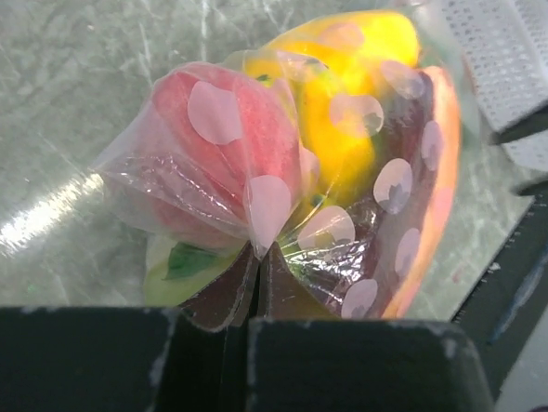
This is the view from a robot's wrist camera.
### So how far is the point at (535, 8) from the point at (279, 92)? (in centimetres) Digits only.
44.7

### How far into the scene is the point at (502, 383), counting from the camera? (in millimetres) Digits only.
444

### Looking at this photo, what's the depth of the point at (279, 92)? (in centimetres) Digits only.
16.2

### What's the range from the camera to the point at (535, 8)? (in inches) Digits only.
16.7

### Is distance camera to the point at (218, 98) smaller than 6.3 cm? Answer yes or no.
No.

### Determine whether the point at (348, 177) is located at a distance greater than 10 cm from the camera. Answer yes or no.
Yes.

